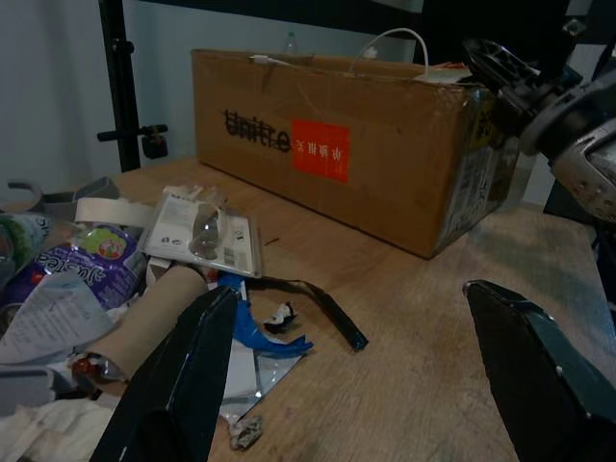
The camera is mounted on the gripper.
Between the point at (211, 148) and the cardboard tube @ (145, 314), the nearer to the camera turns out to be the cardboard tube @ (145, 314).
Looking through the camera, the point at (423, 173) is about 39.7cm away.
Of the point at (417, 285) and the point at (329, 374), the one with the larger depth is the point at (417, 285).
From the look of it, the point at (438, 423) is 24.5cm from the camera.
The actual distance between the point at (8, 367) and the cardboard tube @ (145, 314) is close to 7.7cm.
